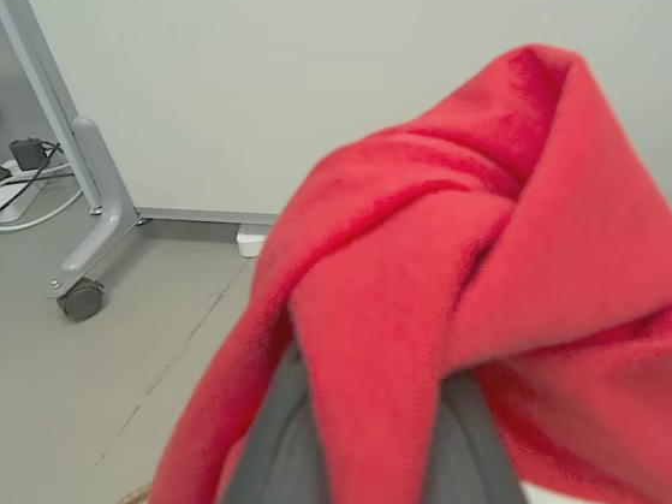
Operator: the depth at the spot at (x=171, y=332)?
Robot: Close to 845 mm.
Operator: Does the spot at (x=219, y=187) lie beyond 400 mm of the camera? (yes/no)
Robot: Yes
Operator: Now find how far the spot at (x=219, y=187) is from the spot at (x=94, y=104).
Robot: The distance is about 213 mm.
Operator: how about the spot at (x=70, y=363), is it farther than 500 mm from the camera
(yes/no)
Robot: Yes
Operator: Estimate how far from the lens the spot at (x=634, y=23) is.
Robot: About 570 mm.
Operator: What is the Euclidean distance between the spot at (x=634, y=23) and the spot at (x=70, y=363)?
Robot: approx 821 mm
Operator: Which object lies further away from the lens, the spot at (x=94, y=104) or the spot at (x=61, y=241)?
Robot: The more distant is the spot at (x=61, y=241).
